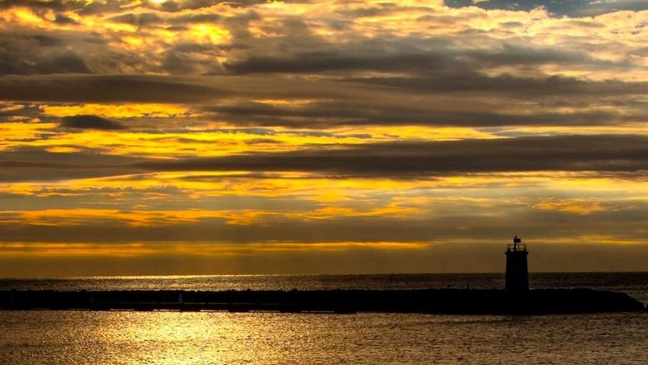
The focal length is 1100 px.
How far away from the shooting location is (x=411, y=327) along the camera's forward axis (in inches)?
2868

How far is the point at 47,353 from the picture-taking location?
183 feet

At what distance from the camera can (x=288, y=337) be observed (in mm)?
65743

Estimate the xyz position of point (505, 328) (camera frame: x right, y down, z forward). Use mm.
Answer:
(11612, 9318, 69802)

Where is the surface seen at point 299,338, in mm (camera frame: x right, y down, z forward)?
(-1389, 9074, 64202)

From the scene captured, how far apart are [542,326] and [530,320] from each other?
8.26 m

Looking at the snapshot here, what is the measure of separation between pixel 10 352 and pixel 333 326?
2654 centimetres

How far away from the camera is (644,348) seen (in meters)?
52.7

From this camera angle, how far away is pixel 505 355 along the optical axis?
161 feet

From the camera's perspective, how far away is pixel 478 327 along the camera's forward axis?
234ft

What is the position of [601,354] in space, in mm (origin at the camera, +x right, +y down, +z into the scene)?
(12588, 7782, 49173)

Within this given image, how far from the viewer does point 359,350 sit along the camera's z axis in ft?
176

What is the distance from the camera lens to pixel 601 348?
52682mm

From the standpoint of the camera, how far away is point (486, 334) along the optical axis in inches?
2512
